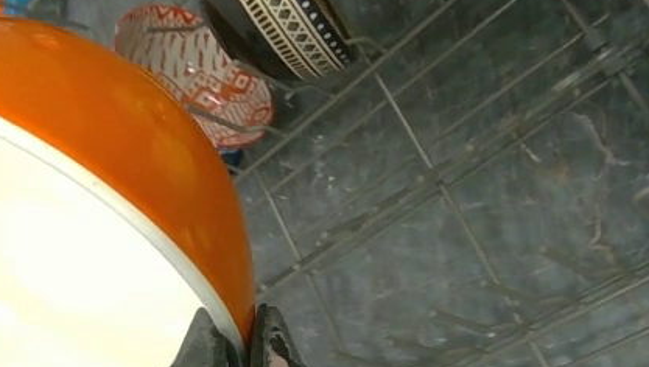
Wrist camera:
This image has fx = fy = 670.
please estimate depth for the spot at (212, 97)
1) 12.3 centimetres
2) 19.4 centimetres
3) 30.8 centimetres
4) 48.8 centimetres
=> 4
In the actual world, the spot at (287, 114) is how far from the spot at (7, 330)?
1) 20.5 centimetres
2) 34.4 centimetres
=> 2
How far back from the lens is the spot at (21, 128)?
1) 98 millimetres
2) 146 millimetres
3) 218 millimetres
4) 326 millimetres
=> 1
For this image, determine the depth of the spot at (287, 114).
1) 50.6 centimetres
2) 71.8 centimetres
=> 1
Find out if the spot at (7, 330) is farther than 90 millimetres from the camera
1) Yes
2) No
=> 1
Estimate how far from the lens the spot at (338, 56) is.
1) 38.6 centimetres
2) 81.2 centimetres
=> 1
